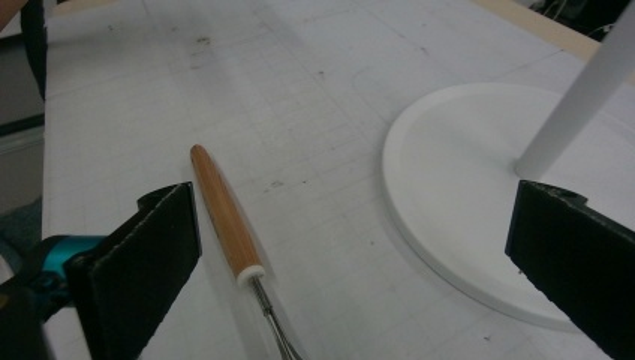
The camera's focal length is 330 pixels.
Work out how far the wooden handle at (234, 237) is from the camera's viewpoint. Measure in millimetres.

The camera is 195 millimetres from the wooden handle at (234, 237).

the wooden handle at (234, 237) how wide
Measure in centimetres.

My estimate is 1.8 centimetres.

